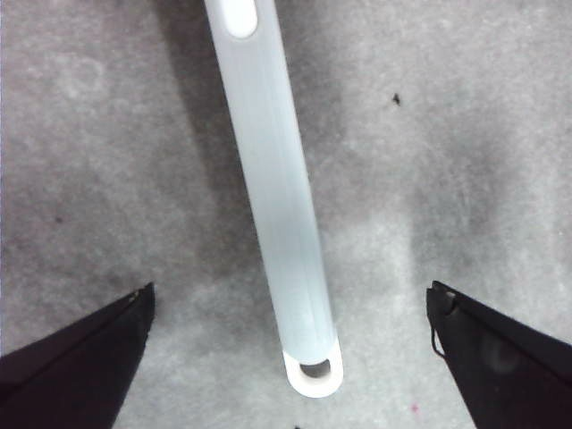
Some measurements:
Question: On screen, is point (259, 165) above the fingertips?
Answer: yes

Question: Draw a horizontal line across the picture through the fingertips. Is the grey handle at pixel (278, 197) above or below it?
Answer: above

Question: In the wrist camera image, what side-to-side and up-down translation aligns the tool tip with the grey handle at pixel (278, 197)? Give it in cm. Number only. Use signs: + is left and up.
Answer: 0.4, 3.5

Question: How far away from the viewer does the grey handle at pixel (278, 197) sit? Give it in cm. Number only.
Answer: 11.9

